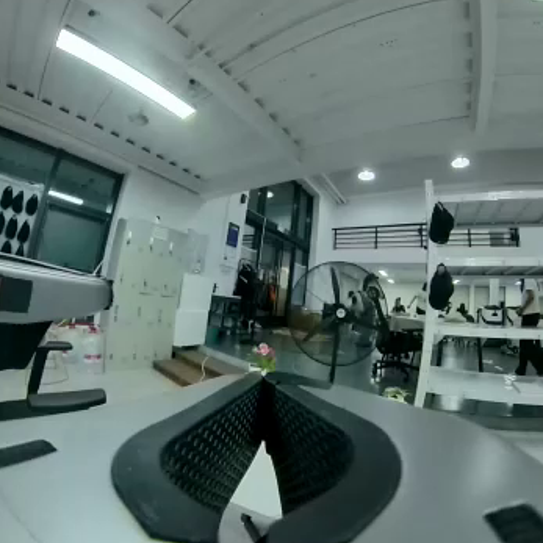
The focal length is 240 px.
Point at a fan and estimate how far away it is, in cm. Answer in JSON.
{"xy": [334, 296], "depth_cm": 170.2}
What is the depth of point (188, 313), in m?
3.160
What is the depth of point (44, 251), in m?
2.297
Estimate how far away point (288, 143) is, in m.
2.504
